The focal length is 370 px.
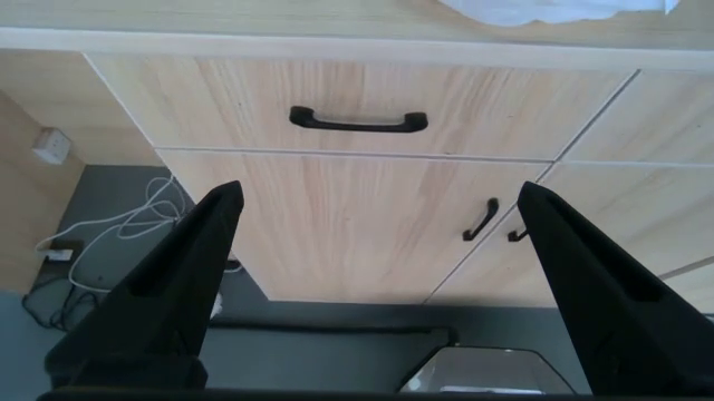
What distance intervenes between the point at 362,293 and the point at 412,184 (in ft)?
1.771

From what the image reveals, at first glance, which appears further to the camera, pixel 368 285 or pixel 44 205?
pixel 44 205

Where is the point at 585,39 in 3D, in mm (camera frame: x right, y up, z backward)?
(175, 129, -291)

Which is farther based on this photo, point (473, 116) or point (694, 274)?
point (694, 274)

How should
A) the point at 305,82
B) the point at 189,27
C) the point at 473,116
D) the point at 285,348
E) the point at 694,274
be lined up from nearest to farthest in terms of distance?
the point at 189,27 → the point at 305,82 → the point at 473,116 → the point at 694,274 → the point at 285,348

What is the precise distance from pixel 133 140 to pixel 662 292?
127.1 cm

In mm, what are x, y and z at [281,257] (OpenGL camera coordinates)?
(-146, -99, -712)

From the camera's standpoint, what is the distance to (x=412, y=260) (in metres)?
0.715

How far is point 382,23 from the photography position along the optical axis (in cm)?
29.1

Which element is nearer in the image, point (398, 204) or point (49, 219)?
point (398, 204)

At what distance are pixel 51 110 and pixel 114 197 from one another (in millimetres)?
285

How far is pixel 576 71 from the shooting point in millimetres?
309

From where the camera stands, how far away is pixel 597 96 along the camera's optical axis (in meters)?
0.334

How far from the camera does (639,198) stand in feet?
1.636

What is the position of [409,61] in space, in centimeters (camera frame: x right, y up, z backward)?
(4.1, 11.6, -30.1)

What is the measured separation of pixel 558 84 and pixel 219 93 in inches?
11.62

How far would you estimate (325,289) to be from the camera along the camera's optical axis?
0.901 meters

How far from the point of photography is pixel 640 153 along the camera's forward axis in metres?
0.409

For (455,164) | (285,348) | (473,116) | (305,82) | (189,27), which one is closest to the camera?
(189,27)

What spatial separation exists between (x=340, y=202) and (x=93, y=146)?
3.304 feet

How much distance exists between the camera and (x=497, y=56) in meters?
0.296

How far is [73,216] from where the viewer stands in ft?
3.696

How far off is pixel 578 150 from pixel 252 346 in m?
0.903
